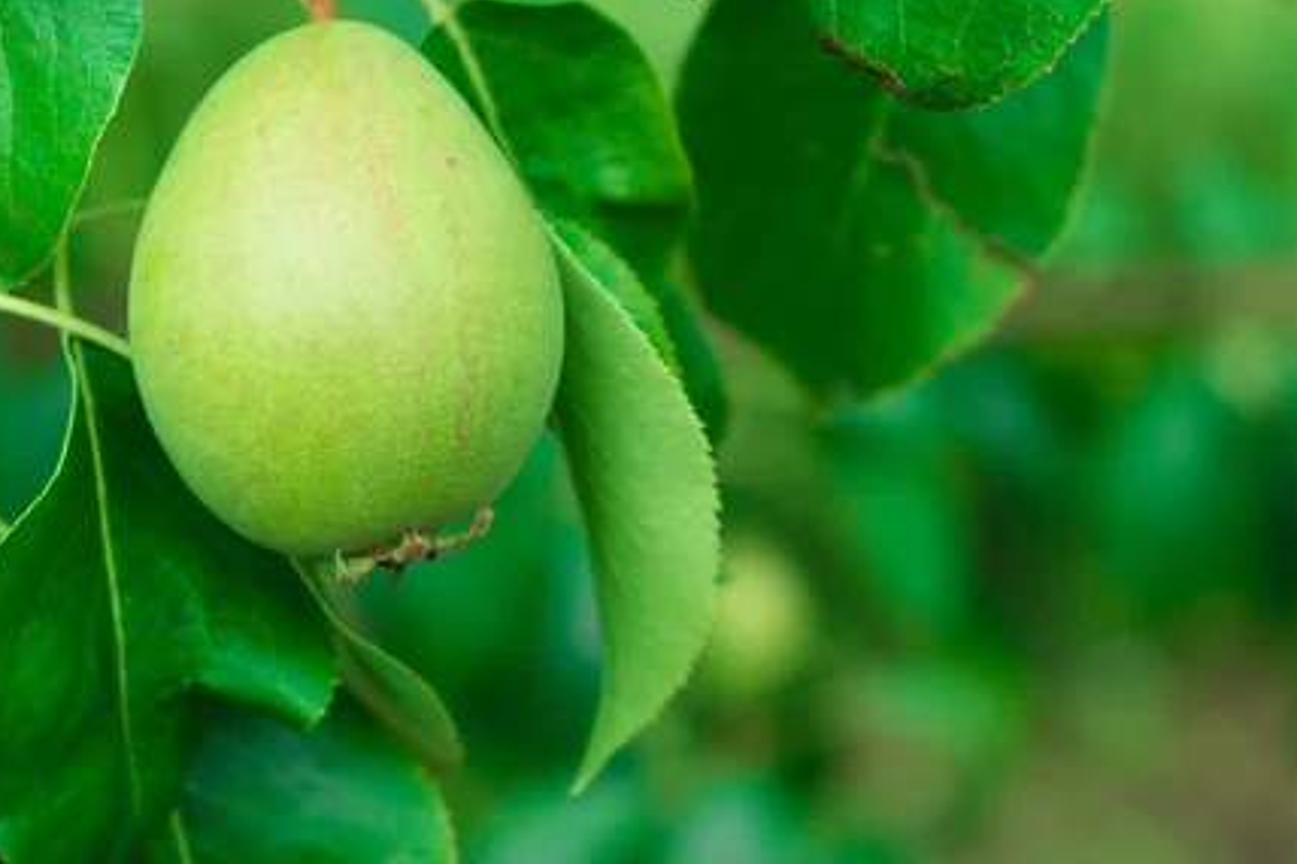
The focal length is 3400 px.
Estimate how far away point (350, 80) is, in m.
0.375
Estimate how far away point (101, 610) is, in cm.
39.8
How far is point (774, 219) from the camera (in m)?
0.468
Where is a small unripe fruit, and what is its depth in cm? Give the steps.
Pixel: (343, 301)
Opposite edges: (319, 22), (362, 550)
Size in the image = √((362 − 319)² + (550 − 22)²) = 530 px
Real size ≈ 5.7 cm
Distance from the camera = focal length × real size ÷ size in the image = 3400 × 5.7 ÷ 530 = 36.6 cm
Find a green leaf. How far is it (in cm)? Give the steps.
Pixel: (634, 510)
Opposite edges: (556, 237), (653, 716)
Size in the image = √((653 − 556)² + (716 − 237)²) = 489 px
Real size ≈ 5.6 cm
Distance from the camera = focal length × real size ÷ size in the image = 3400 × 5.6 ÷ 489 = 38.9 cm
